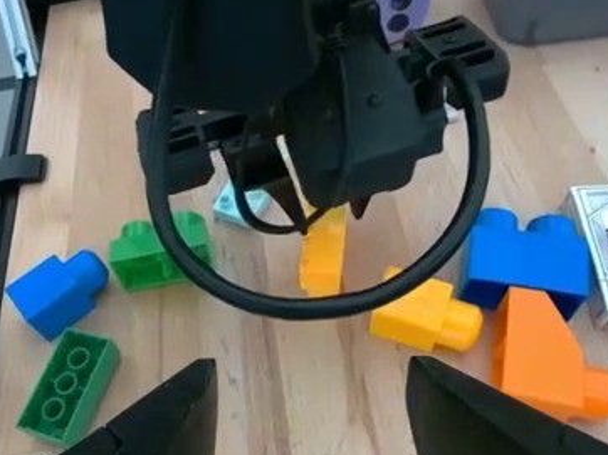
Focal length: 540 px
> Should the camera swing right or left to bring the green brick at (x=74, y=381) toward the centre of the view?
left
> To tow the blue brick at (x=51, y=292) toward the nearer side edge of the picture, do you pull it right?
no
> If the gripper slid straight sideways into the blue brick at (x=51, y=292), which side of the blue brick at (x=51, y=292), as the camera sees it, would take the hit, right or left?
right
